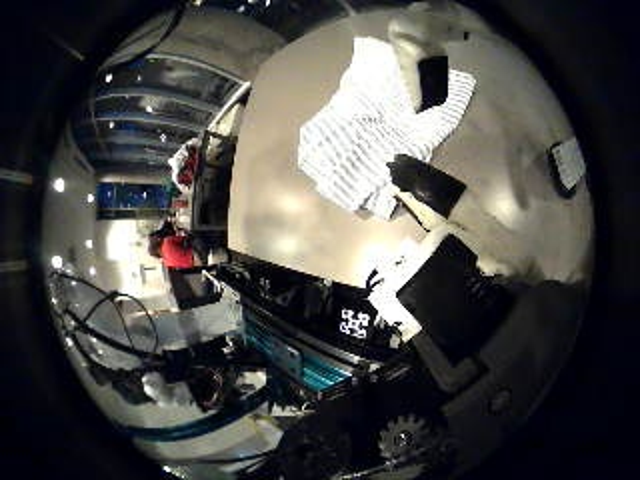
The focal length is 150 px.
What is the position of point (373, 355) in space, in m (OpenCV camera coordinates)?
(0.084, 0.185, 0.190)

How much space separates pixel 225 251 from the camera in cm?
183.0

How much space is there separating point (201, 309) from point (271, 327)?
0.222 metres

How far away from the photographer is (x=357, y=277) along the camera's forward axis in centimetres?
24.2

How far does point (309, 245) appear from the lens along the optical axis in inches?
11.70

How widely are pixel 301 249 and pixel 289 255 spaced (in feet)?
0.127

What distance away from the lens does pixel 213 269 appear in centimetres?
114.8

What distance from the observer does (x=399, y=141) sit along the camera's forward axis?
16.1cm

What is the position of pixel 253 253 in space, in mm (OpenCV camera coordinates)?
(-190, 47, 414)

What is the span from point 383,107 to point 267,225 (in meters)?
0.349

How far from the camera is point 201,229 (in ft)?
3.628

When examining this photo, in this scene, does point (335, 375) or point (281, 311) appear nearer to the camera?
point (335, 375)

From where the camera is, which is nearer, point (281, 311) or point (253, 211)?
point (281, 311)

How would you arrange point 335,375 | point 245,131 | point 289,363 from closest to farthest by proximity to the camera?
point 335,375, point 289,363, point 245,131

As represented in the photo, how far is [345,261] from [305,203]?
0.461 ft

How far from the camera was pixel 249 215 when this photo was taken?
1.402ft

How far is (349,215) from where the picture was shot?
0.818 feet

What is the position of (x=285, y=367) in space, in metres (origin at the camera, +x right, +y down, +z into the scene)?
(-0.078, 0.298, 0.273)

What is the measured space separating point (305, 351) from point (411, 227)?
0.283 meters

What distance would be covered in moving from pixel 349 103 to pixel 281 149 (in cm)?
21.1

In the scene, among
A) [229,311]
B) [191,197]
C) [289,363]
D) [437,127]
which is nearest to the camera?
[437,127]

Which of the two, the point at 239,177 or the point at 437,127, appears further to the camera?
the point at 239,177

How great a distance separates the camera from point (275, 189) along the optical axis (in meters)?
0.357
